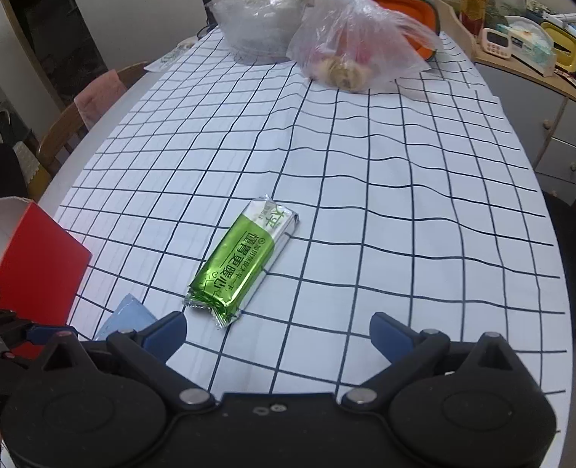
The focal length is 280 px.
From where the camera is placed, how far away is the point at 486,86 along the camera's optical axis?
1.226 feet

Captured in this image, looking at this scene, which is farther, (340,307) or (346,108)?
(346,108)

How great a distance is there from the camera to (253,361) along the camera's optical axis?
0.663ft

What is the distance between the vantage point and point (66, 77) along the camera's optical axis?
2125mm

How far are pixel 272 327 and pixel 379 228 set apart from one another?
0.128m

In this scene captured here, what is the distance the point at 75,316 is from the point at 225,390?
0.199 metres

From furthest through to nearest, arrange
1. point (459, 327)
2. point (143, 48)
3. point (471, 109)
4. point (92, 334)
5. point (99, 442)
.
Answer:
point (143, 48)
point (471, 109)
point (92, 334)
point (459, 327)
point (99, 442)

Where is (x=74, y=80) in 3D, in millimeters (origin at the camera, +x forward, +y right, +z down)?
(2207, -2426, -1813)

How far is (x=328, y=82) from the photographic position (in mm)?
393

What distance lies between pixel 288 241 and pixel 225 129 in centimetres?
20.9

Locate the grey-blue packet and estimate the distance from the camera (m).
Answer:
(127,318), 0.219 m

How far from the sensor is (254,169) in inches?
12.46

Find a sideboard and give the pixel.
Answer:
(541,84)

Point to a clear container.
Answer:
[258,23]

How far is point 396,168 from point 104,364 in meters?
0.301

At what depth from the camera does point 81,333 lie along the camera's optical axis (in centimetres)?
22.9

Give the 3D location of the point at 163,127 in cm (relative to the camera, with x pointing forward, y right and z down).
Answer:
(40.9, -20.1, -17.6)

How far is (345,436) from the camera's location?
0.143 ft

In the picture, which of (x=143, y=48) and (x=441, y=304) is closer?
(x=441, y=304)

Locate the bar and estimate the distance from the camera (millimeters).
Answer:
[244, 262], 229 millimeters

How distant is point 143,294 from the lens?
0.247 m
